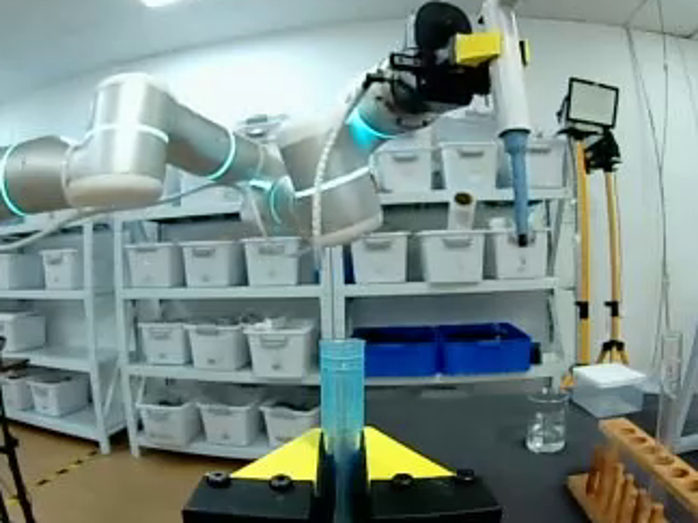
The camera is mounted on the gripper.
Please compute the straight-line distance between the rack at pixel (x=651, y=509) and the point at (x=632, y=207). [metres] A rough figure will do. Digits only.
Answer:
2.6
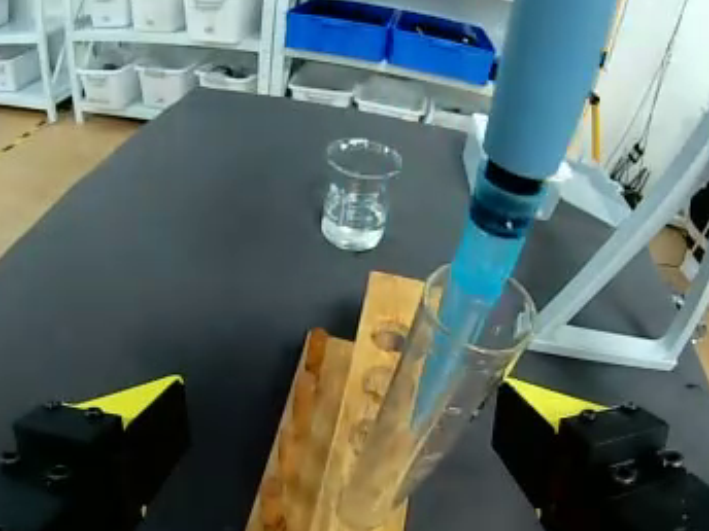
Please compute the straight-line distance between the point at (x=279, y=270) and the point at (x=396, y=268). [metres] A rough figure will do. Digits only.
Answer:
0.1
